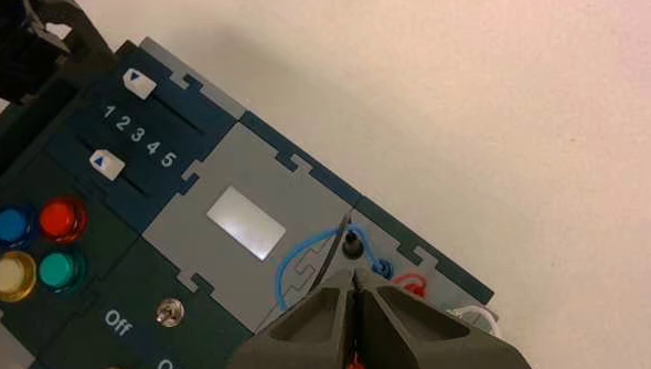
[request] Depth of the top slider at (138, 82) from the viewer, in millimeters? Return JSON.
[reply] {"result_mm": 321}
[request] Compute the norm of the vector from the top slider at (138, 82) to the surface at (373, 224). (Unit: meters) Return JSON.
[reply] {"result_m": 0.185}
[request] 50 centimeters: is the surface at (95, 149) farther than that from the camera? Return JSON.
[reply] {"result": false}
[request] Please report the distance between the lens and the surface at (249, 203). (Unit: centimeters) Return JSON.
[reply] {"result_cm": 30.3}
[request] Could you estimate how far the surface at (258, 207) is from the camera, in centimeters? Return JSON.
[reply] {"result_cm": 30.2}
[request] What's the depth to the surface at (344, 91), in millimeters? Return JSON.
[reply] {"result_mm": 413}
